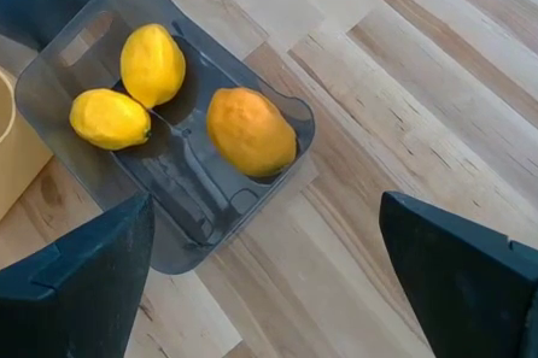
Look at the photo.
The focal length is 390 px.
- Are you pointing at the orange fruit located at x=250, y=131 closely enough that the miss is under 0.86 inches? Return a boolean.
- false
- Advance the TCP 3 inches along its approach direction: would it remain short of the orange fruit located at x=250, y=131? Return a boolean.
- true
